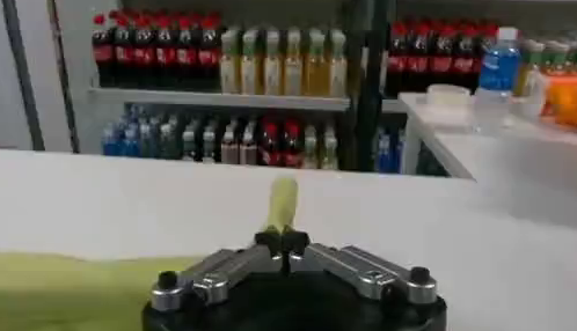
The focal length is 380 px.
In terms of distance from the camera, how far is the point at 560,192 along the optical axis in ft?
1.829

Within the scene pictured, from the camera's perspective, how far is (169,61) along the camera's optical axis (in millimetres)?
1210

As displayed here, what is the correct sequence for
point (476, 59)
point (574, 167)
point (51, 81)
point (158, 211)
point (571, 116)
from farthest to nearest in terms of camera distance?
point (51, 81), point (476, 59), point (571, 116), point (574, 167), point (158, 211)

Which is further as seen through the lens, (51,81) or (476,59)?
(51,81)

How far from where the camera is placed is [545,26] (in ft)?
4.854

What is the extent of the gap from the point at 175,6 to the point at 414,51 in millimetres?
926

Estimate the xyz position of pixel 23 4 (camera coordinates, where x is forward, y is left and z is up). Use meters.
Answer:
(1.727, 1.280, 0.780)

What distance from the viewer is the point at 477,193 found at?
54.2 centimetres

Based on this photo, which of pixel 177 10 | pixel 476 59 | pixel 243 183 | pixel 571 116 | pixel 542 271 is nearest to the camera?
pixel 542 271

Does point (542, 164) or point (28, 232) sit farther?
point (542, 164)

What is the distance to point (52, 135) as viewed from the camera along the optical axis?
6.487ft

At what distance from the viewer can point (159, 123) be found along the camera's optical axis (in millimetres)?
1363

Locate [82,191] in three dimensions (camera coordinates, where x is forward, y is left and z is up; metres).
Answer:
(0.490, 0.275, -0.035)

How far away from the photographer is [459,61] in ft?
4.054

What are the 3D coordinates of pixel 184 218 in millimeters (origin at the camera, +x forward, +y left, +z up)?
(448, 124, -63)

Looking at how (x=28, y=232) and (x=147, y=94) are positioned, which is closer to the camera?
(x=28, y=232)

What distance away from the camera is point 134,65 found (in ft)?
4.048

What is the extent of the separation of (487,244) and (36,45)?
2126mm

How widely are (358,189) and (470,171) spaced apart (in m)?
0.207

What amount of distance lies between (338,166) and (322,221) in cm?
91.6

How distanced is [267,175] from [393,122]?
929 mm

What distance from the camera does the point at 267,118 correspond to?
4.491 ft

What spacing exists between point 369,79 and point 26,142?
1895mm
